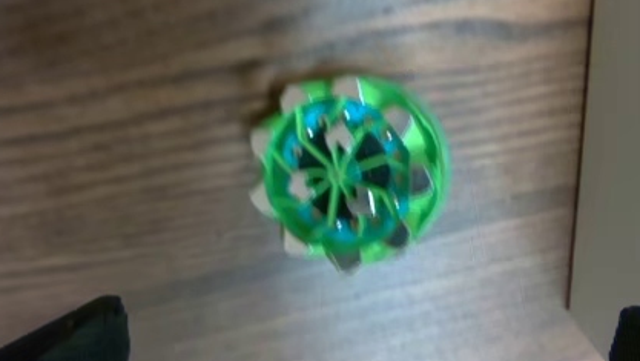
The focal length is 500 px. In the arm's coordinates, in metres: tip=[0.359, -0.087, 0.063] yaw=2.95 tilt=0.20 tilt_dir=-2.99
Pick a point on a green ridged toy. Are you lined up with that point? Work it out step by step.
Green ridged toy: at (352, 152)
Where the gripper would land: (343, 221)
Error right in the image ≈ 0.003 m
Error up in the image ≈ 0.017 m
Image right, in the arm's axes = (cos(yaw), sin(yaw)) = (cos(2.95), sin(2.95)) = (-0.982, 0.190)
Image up, in the arm's axes = (-sin(yaw), cos(yaw)) = (-0.190, -0.982)
Move = error right * image right + error up * image up = 0.003 * (-0.982, 0.190) + 0.017 * (-0.190, -0.982) = (-0.006, -0.016) m
New position = tip + move = (0.359, -0.087) + (-0.006, -0.016) = (0.353, -0.103) m
Length of the move = sqrt((-0.006)^2 + (-0.016)^2) = 0.017 m
Lined up (within 0.02 m)? 0.017 < 0.02, so yes
